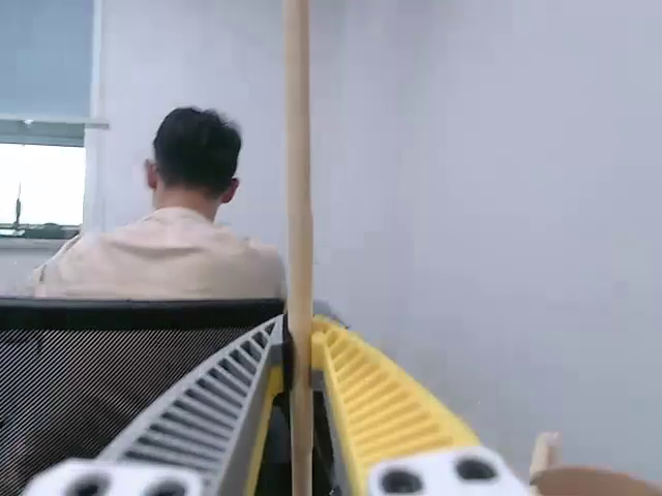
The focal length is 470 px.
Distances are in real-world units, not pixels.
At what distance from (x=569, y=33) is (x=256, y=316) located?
83.7 cm

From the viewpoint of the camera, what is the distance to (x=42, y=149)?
9.049ft

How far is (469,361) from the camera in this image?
132.3 centimetres

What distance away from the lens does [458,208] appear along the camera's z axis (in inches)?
52.71

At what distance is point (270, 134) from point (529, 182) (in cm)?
135.9

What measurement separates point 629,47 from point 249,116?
1.671 metres

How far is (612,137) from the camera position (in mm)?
853

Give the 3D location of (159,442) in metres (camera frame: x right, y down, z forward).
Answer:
(-0.028, 0.035, 0.083)

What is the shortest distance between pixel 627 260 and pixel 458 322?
58.8cm

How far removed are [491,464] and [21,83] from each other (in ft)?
10.888

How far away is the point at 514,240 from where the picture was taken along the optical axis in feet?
3.674

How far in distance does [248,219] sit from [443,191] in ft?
3.485

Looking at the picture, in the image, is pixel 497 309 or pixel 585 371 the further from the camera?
pixel 497 309

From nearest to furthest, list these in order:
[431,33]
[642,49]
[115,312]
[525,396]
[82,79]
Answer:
1. [115,312]
2. [642,49]
3. [525,396]
4. [431,33]
5. [82,79]

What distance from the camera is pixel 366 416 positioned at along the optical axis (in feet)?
0.303

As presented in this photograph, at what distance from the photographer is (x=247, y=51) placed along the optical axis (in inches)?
87.88

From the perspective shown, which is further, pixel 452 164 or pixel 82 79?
pixel 82 79

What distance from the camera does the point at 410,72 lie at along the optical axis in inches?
60.24

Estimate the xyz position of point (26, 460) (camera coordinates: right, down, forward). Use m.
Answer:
(-0.383, 0.285, 0.613)

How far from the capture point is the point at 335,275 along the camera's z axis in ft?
6.164

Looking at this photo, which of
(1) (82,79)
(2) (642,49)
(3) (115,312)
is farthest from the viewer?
(1) (82,79)

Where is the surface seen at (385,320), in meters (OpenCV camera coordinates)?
(0.236, 0.282, 1.690)

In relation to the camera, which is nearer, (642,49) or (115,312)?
(115,312)
